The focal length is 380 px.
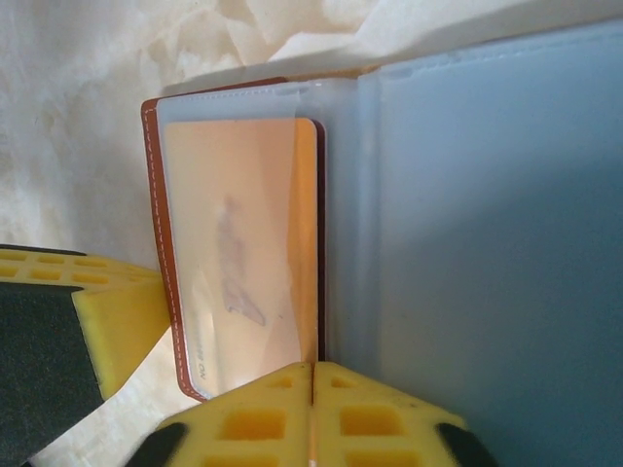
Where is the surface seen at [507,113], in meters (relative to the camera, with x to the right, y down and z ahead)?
(0.032, -0.020, 0.061)

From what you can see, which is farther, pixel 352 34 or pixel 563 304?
pixel 352 34

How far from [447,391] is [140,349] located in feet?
0.309

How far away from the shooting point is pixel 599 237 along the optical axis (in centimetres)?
5.8

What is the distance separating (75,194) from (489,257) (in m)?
0.183

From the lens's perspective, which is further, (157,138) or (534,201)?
(157,138)

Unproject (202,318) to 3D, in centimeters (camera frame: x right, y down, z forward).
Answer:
(-3.4, 2.5, 11.8)

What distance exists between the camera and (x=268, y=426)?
71mm

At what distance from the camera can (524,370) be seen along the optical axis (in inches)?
2.66

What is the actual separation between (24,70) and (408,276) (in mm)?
218

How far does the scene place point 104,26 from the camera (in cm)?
14.0

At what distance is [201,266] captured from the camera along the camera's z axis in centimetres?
11.4

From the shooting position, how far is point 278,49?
0.311 feet

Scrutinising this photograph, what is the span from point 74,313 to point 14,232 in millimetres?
188

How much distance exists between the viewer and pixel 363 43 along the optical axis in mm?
81

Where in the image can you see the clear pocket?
(336, 195)

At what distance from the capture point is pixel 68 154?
0.176 metres

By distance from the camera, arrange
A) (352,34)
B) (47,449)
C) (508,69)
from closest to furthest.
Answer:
1. (508,69)
2. (352,34)
3. (47,449)
